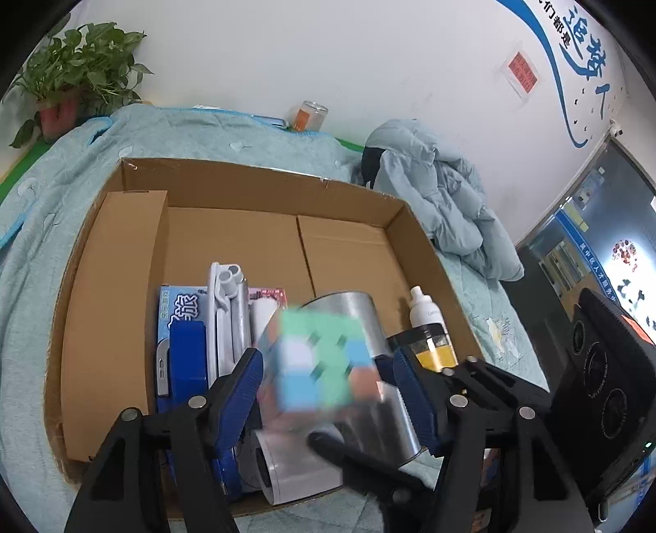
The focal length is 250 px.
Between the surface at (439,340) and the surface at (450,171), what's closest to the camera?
The surface at (439,340) is closest.

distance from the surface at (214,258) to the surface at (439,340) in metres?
~0.269 metres

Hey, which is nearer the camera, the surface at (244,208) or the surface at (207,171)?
It looks like the surface at (207,171) is nearer.

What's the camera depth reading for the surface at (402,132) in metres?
I'd say 0.493 metres.

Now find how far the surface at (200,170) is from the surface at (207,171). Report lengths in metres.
They're about 0.010 metres apart.

